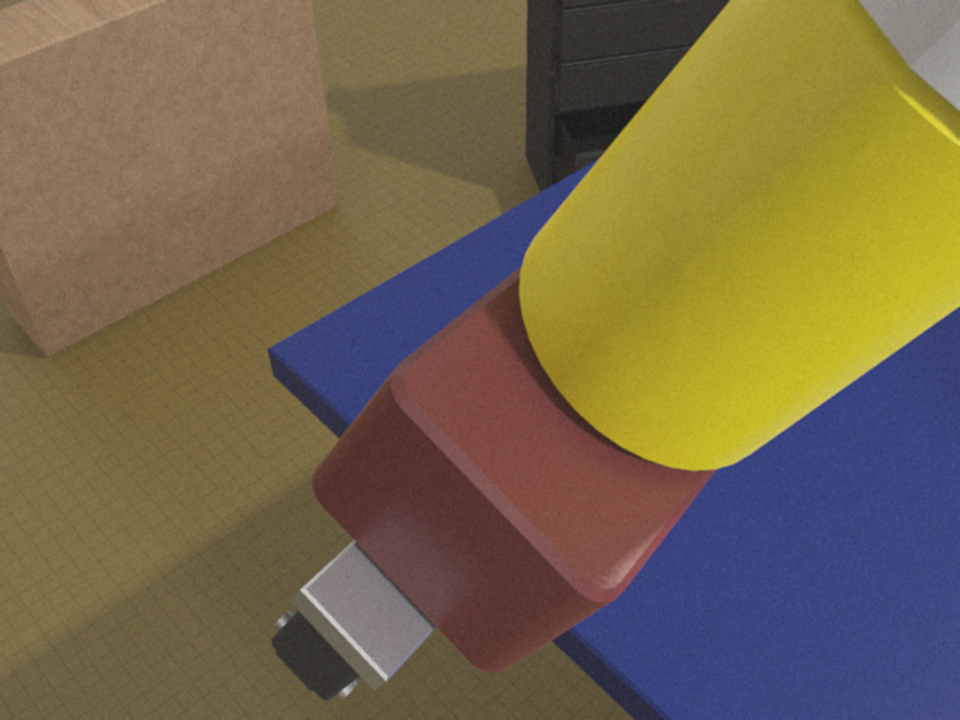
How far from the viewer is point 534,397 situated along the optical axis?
0.166 metres

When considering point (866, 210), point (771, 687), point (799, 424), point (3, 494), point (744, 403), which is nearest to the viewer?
point (866, 210)

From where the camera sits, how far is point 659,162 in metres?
0.142

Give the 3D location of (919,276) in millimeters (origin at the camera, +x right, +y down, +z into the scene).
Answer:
(51, -10, 130)

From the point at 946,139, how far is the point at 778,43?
22 mm

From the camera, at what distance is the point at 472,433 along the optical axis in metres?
0.157

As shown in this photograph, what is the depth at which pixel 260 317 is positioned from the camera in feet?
5.929

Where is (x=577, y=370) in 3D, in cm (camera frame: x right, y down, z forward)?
(1.4, 0.2, 16.1)

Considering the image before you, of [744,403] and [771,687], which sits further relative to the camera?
[771,687]

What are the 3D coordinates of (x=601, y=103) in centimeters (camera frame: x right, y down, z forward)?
(19.9, -42.1, 185.1)

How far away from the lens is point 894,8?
0.369 feet

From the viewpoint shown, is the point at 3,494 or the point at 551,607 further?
the point at 3,494

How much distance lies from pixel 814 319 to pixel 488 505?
5.0 cm

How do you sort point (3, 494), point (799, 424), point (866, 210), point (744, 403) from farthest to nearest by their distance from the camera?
point (3, 494), point (799, 424), point (744, 403), point (866, 210)

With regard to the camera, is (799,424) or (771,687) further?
(799,424)

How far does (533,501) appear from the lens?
0.156 metres

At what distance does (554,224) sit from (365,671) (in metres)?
0.074

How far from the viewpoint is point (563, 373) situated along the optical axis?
0.535 ft

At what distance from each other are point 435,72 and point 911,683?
1.927 meters

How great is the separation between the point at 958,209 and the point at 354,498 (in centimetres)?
9.6

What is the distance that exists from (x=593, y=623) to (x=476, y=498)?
0.451 m

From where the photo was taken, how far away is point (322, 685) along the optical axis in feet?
0.699

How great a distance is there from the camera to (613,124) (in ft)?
6.370
